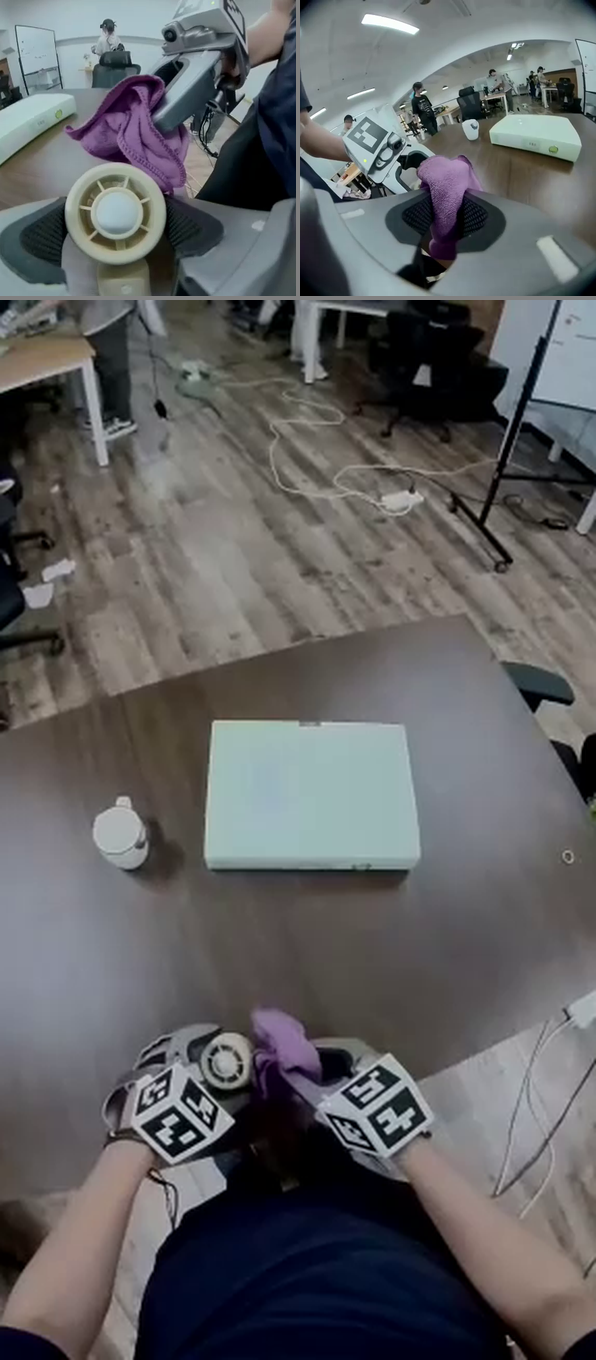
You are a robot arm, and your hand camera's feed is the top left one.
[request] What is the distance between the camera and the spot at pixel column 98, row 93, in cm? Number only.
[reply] 56.1
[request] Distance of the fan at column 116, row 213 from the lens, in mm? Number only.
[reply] 69
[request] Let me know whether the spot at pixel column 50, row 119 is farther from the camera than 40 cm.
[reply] nope
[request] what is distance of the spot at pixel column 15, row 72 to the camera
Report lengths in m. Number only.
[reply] 1.434
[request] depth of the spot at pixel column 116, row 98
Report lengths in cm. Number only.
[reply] 9.3
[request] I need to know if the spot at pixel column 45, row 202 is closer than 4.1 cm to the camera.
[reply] nope
